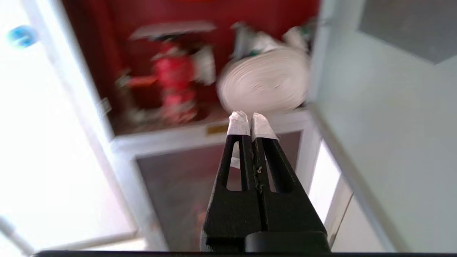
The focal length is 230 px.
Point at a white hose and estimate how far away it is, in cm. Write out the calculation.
Pixel: (262, 86)
Edge pixels: (218, 86), (308, 75)
Span in the image = √((308 − 218)² + (86 − 75)²) = 91 px
Physical span ≈ 27.7 cm
Distance = focal length × physical span ÷ span in the image = 230 × 27.7 ÷ 91 = 70.0 cm
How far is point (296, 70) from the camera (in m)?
0.694
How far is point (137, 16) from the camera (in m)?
0.655
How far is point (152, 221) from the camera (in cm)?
89.0
